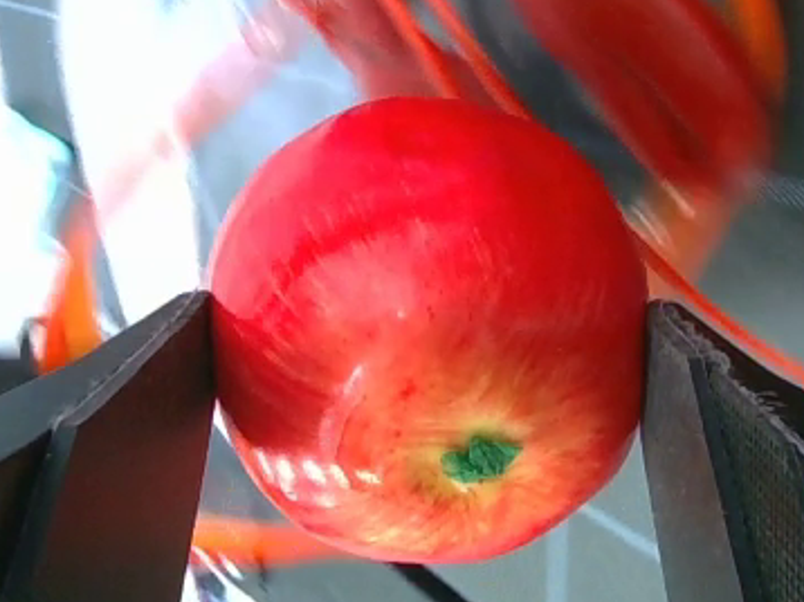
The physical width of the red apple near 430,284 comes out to 7 centimeters.
